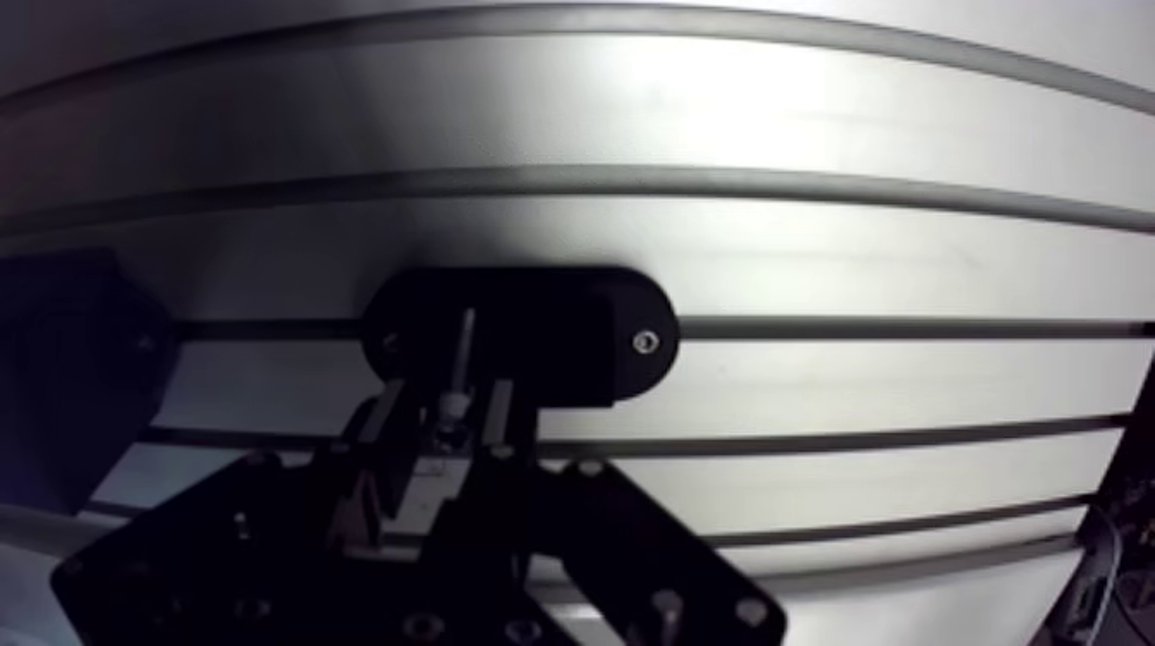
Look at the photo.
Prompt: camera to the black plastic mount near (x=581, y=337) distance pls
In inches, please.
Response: 7.7 inches.

